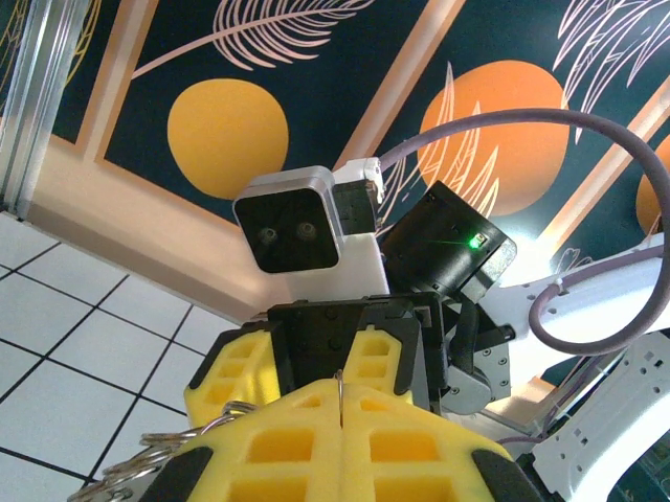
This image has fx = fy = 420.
Give me the range from the camera to point (657, 349). Give it in inches. Answer in JSON.
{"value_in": 14.6}
how far away is point (537, 175) from the camera in this shot
Give it in inches. Answer in JSON.
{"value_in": 25.1}
What distance separates point (124, 51) from the camera in inches? Answer in JSON.
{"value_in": 22.1}
